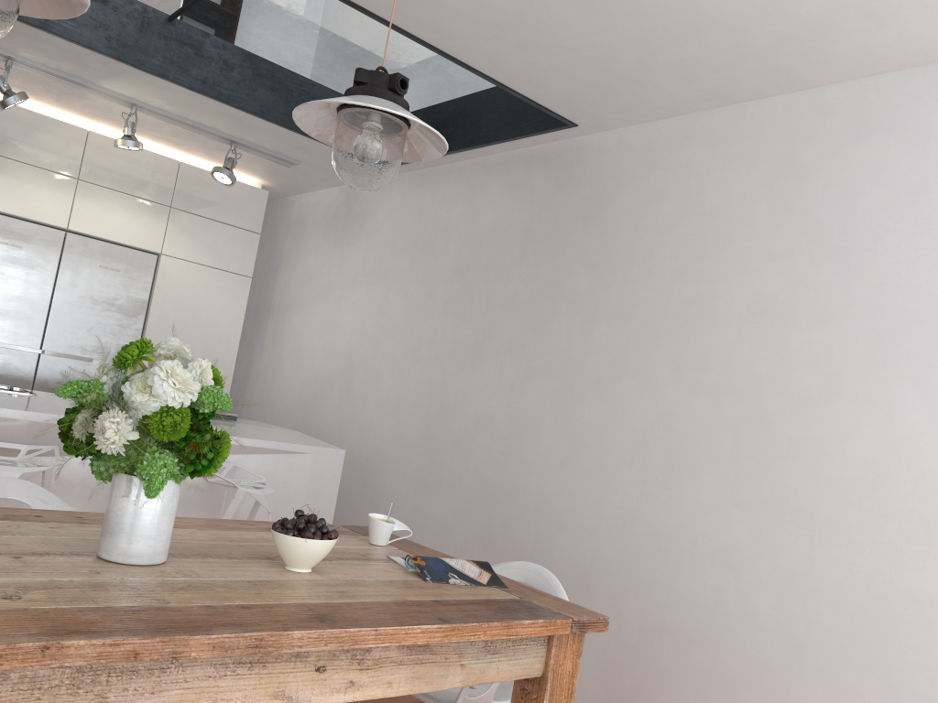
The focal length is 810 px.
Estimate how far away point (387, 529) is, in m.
2.228
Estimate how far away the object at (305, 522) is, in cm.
177.1
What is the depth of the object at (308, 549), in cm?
176.7
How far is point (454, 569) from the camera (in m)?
2.008
